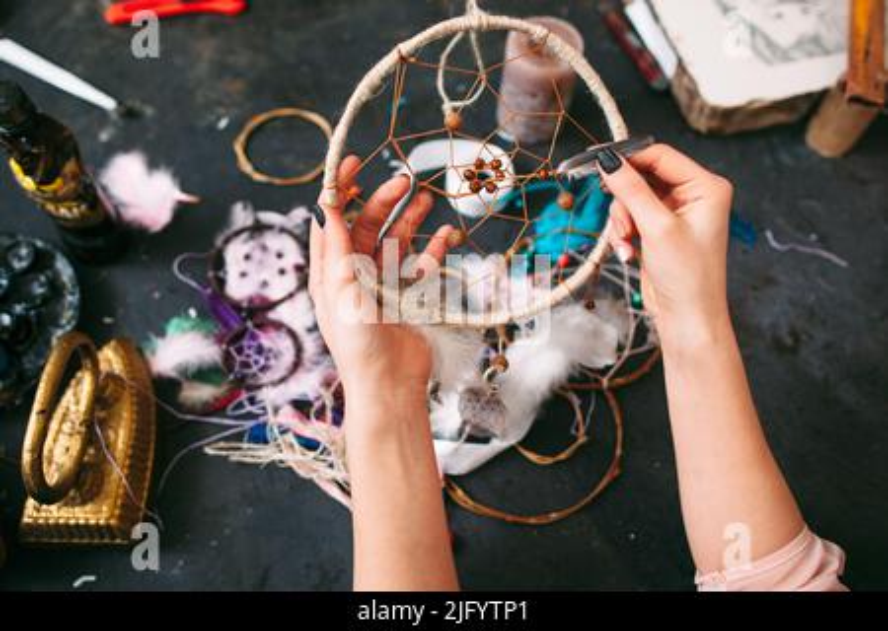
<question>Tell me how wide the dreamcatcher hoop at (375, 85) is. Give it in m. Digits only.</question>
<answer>0.203</answer>
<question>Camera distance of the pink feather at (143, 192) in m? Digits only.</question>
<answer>0.983</answer>
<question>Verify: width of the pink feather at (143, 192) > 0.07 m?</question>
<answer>No</answer>
